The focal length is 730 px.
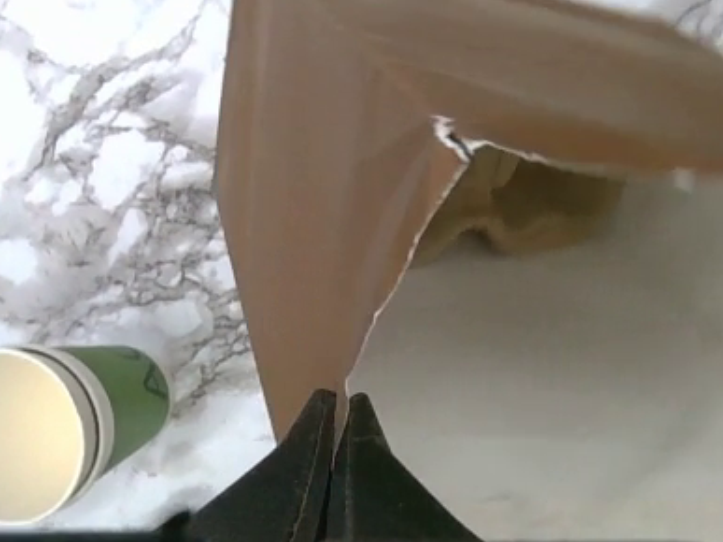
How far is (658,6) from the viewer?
1.347ft

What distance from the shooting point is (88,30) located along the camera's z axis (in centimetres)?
48.2

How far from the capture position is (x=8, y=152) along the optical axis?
49.4 centimetres

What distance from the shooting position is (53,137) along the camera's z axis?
19.19 inches

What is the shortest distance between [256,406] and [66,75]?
0.25 m

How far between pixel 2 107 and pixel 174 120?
0.407 ft

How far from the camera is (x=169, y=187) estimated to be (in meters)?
0.47

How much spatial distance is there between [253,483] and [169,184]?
400 mm

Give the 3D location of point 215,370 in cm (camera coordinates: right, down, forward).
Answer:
(-9.3, 6.4, 46.7)

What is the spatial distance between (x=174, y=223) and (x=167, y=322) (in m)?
0.06

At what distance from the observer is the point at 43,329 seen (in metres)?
0.49

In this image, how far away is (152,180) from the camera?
1.554 ft

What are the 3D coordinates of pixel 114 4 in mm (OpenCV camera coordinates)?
(-157, -169, 478)

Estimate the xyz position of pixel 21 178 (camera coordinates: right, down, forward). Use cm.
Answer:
(-22.6, -6.1, 49.3)

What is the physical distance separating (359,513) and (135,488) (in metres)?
0.44

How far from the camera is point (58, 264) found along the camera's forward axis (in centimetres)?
48.8

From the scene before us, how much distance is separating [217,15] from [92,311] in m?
0.20

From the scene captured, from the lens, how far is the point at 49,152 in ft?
1.60
